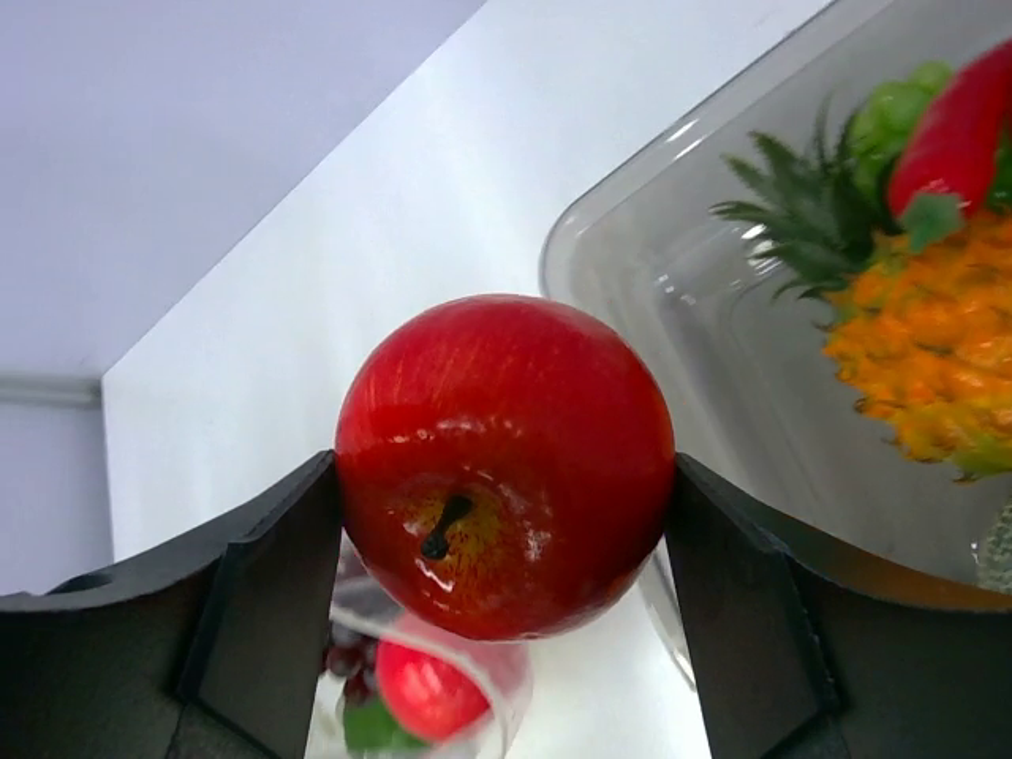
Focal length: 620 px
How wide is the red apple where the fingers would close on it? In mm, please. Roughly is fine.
68
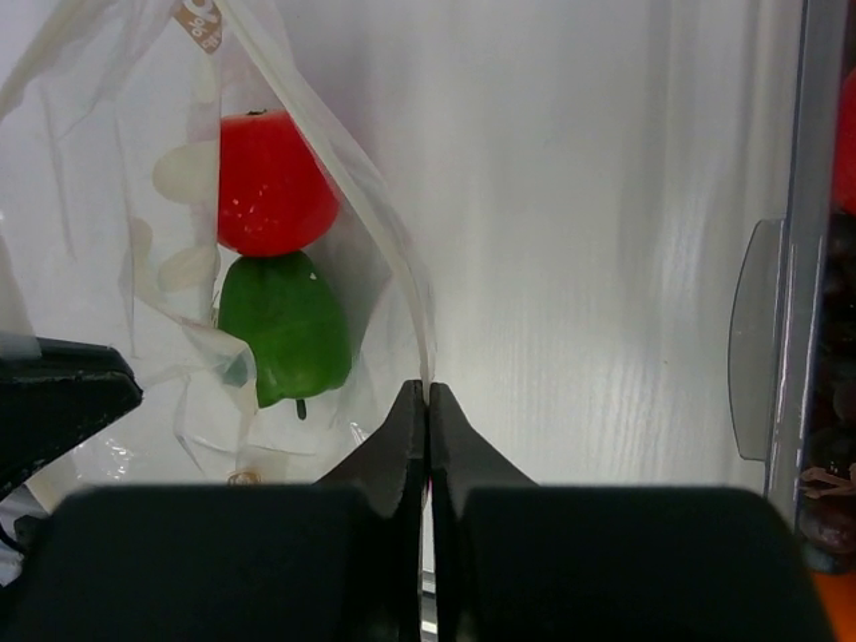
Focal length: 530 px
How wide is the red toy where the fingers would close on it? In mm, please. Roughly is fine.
54
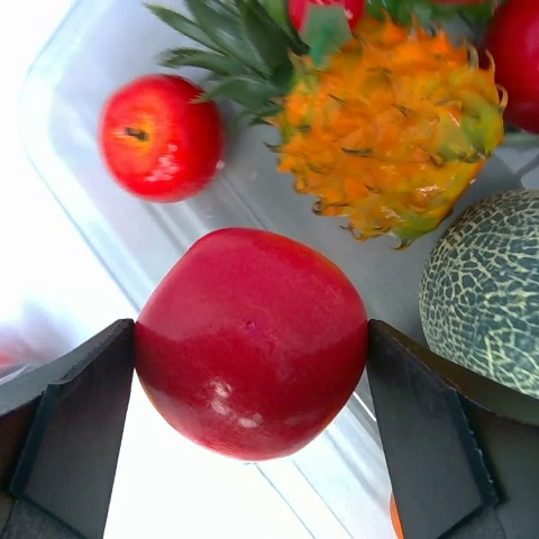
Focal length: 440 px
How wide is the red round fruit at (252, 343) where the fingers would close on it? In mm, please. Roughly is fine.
65
